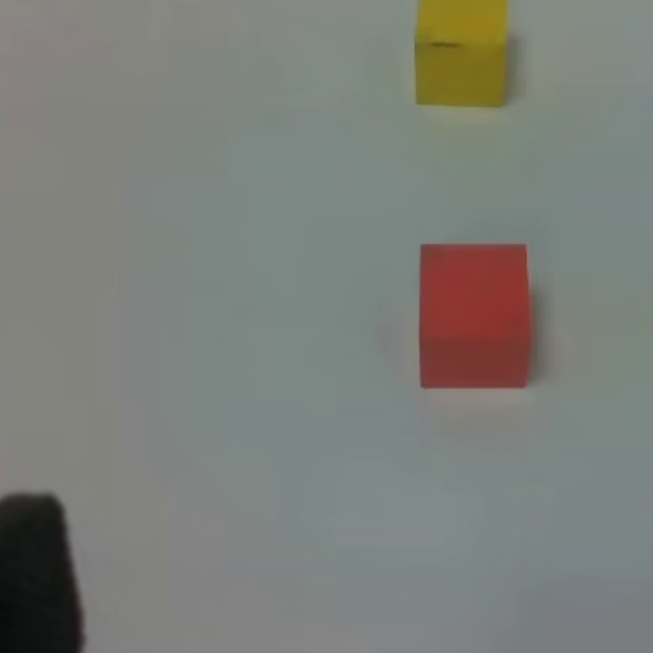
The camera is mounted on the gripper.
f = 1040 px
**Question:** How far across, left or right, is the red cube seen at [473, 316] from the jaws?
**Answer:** Right 13mm

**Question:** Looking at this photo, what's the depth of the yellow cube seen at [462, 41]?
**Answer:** Approximately 448mm

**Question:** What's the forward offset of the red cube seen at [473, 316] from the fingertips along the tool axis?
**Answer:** Approximately 232mm

